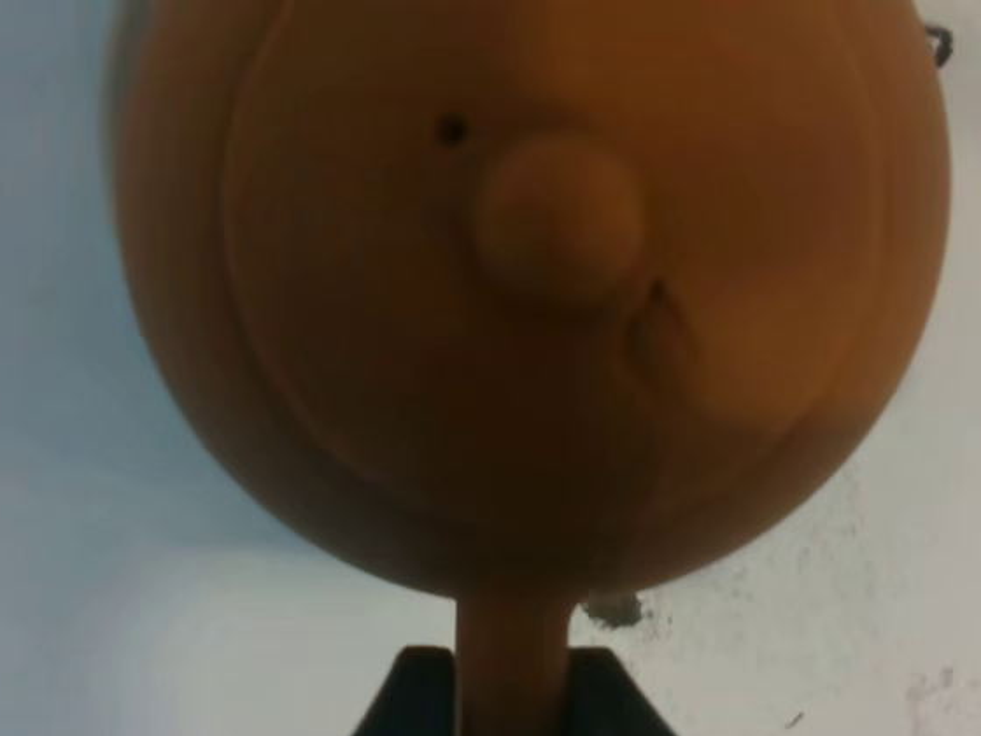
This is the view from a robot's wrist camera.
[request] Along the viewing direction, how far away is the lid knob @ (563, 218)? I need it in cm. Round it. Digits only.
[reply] 9
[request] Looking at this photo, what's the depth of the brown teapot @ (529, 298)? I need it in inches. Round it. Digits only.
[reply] 4
